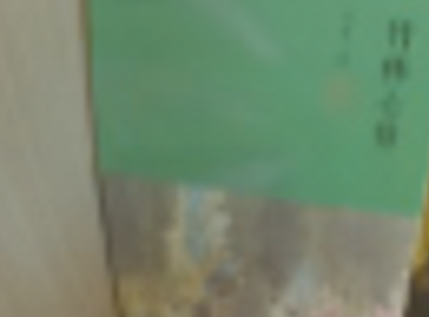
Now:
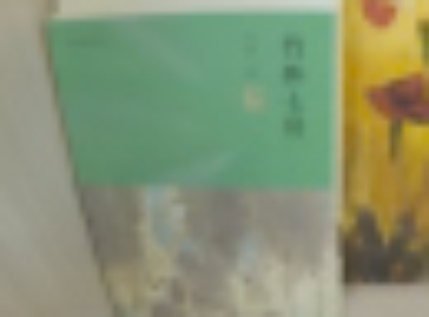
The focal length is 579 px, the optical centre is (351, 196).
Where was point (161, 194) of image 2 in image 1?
[202, 198]
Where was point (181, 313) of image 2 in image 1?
out of view
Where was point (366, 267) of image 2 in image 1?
[428, 312]
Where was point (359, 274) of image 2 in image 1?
out of view
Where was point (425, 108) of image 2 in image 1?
out of view
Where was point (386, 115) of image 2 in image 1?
out of view
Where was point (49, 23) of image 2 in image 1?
out of view
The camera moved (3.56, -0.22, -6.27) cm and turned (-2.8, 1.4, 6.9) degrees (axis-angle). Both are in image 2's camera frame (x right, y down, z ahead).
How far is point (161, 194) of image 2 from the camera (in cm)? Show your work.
Match in image 1: (202, 198)
Lens distortion: too large to triangulate
Depth: about 34.4 cm
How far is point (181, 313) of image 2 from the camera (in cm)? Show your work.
Match in image 1: out of view, so can't triangulate
Depth: about 39.6 cm
